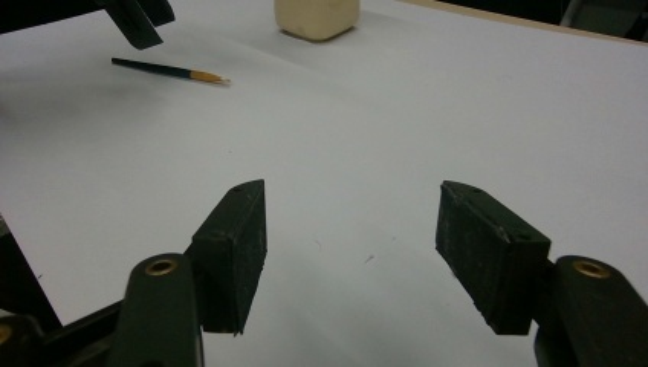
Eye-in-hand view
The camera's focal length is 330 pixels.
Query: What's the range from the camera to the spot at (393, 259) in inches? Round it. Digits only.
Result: 7
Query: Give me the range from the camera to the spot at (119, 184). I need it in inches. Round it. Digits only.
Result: 8
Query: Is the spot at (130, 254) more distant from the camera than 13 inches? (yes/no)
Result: No.
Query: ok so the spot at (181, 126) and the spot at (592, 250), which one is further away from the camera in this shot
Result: spot at (181, 126)
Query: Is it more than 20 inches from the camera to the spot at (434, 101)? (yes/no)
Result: No.
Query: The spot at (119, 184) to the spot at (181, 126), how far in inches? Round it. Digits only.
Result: 3
